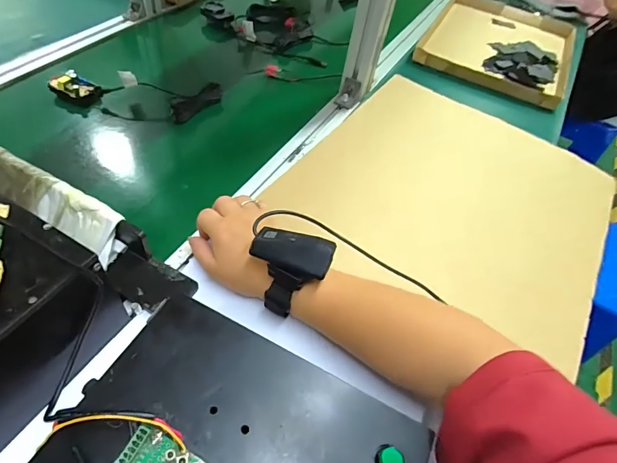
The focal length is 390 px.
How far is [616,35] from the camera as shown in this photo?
1.182 meters

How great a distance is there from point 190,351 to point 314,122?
416mm

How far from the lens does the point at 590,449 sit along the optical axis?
0.202 meters

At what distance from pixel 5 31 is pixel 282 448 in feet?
3.011

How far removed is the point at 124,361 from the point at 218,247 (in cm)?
13.5

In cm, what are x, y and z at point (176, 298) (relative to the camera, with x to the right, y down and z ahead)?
(-11.2, 5.7, 31.9)

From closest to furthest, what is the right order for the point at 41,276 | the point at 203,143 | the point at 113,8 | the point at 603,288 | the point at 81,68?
the point at 41,276
the point at 203,143
the point at 81,68
the point at 113,8
the point at 603,288

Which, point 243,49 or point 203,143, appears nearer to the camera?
point 203,143

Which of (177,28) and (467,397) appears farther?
(177,28)

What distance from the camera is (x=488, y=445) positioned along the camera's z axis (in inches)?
9.58

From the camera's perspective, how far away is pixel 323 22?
999 millimetres

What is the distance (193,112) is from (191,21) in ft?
1.154

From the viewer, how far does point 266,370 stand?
0.289m

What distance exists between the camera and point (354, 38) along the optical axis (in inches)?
23.15

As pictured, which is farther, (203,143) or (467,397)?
(203,143)

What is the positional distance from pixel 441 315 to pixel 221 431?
0.196 metres

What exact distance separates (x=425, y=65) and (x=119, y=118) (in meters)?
0.546

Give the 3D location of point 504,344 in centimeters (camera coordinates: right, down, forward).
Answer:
(14.7, 8.6, 30.2)

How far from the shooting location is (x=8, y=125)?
0.658 m

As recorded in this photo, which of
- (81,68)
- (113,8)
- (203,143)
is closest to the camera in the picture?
(203,143)

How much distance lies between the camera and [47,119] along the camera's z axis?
70.8 cm

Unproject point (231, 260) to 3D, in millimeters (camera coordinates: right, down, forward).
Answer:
(-75, 28, 366)

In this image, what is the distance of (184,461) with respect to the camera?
230 millimetres
